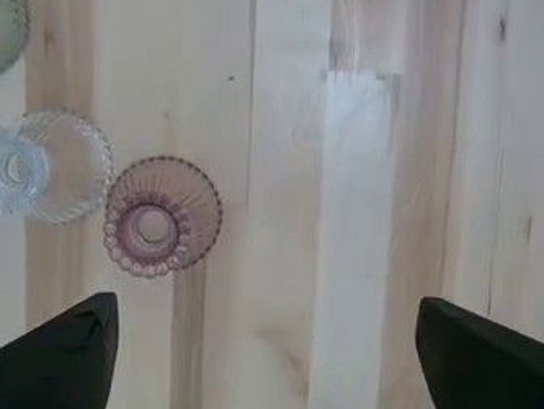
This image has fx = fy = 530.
> What distance is the spot at x=327, y=290 from the camera at? (in meters)
Roughly 0.326 metres.
> Checking: how far is the spot at x=111, y=131 from my camera right now? (in meters)
Maybe 0.305 metres.
> I want the depth gap: how far behind the spot at x=459, y=393 is the spot at x=234, y=185? (in meters)
The spot at x=234, y=185 is farther by 0.224 metres.
> Less than 0.6 metres from the camera: is that where the spot at x=92, y=123 is?
yes
> Along the viewing direction, how far away is the spot at x=348, y=238? (in meters)
The camera is 0.326 metres from the spot at x=348, y=238.
> depth of the spot at x=384, y=228
(in meters)
Estimated at 0.329 metres.
> Tell me how far it is between the spot at x=459, y=393 and the spot at x=384, y=228. (in meters)
The distance is about 0.240 metres.
